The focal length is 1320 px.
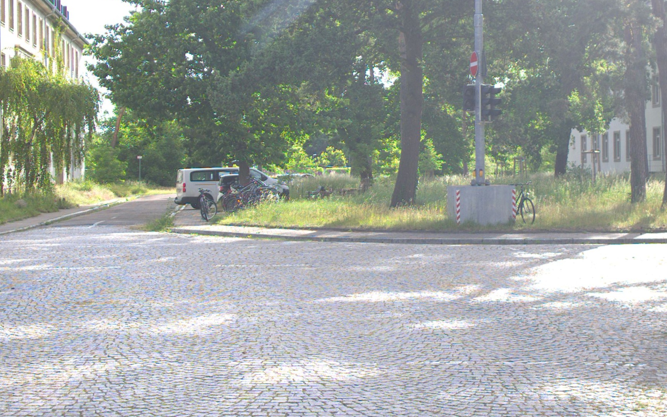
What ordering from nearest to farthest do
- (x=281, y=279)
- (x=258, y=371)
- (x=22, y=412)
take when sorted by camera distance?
(x=22, y=412) → (x=258, y=371) → (x=281, y=279)

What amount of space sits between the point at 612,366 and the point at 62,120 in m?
52.4

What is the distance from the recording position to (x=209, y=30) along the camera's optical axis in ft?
159

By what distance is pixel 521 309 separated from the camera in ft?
47.5

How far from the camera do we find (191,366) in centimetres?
1016

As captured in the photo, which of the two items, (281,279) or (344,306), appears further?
(281,279)

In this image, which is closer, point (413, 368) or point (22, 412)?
point (22, 412)

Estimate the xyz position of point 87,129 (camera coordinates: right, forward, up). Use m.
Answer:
(-11.75, 62.97, 3.73)

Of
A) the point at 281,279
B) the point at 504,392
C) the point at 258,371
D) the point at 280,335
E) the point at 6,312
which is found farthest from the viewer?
the point at 281,279

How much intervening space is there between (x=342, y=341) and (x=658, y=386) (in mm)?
3093

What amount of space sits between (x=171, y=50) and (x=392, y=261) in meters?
31.8

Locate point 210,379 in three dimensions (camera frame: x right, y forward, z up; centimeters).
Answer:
(-89, 954, -123)

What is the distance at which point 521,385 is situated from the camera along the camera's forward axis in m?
9.48

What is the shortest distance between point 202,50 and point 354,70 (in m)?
14.5

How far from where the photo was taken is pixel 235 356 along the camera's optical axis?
10.7 meters

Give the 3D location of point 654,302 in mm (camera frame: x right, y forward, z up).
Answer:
(3715, 15258, -1085)

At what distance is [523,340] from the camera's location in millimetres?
11795

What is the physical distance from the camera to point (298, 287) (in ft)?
56.3

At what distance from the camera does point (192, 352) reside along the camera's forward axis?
35.5ft

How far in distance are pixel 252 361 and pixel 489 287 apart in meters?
7.07

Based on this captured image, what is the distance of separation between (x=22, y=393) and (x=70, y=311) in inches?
216

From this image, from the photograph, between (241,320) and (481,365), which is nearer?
(481,365)

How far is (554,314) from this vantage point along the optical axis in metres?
14.0
